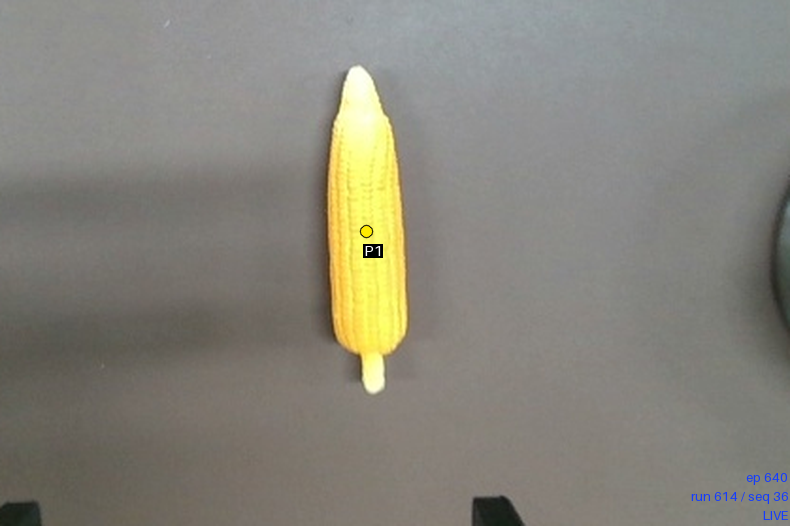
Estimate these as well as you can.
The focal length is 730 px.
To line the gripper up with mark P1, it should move 50 millimeters to the right and 33 millimeters up.
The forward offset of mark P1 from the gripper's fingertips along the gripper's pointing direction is 295 millimeters.
